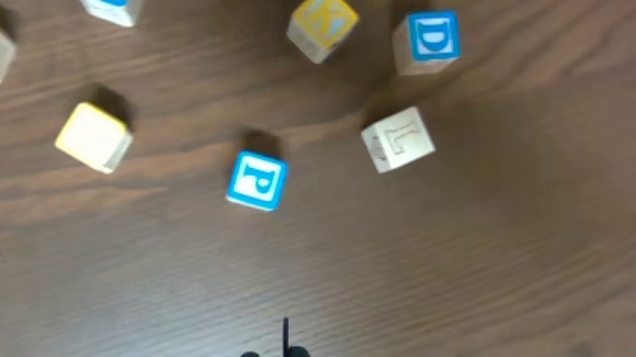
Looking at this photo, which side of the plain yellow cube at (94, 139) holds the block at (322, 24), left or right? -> Right
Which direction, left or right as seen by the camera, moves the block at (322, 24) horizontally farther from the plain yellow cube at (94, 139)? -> Right
